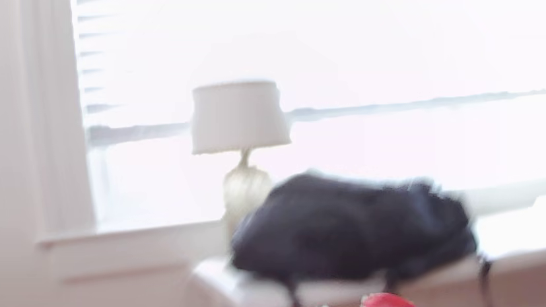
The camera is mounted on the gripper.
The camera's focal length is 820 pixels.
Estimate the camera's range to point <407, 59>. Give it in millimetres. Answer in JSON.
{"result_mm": 2090}
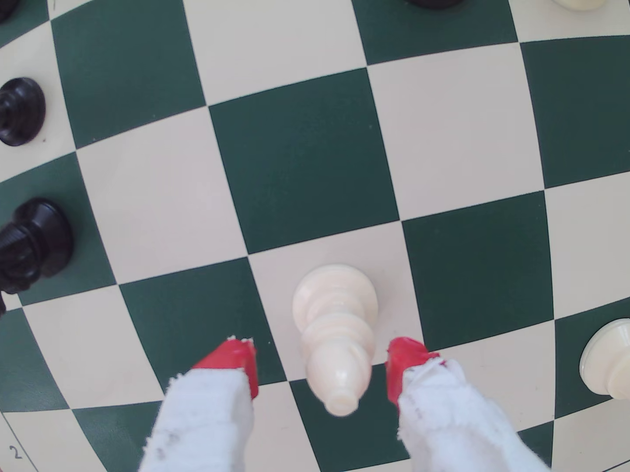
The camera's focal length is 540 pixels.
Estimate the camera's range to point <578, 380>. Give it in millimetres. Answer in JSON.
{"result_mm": 141}
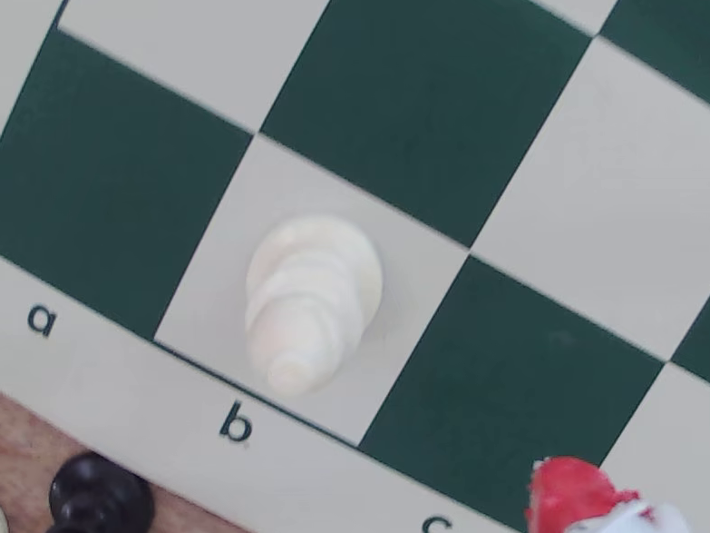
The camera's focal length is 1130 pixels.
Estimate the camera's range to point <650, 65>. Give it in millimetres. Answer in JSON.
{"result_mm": 161}
